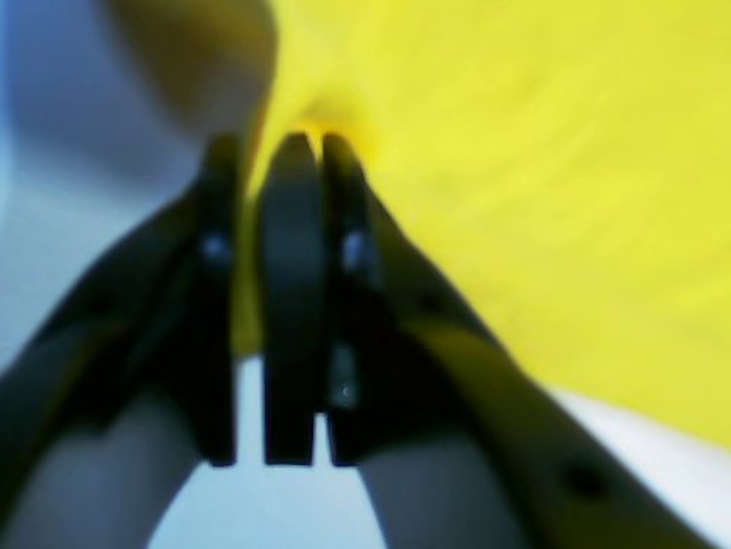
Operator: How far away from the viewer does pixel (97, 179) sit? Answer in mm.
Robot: 179 millimeters
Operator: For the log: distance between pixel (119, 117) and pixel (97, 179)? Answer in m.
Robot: 0.016 meters
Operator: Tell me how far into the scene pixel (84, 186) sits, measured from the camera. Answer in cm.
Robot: 17.8 centimeters
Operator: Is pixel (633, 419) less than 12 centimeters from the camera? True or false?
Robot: False
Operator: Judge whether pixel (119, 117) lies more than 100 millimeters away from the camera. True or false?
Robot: True
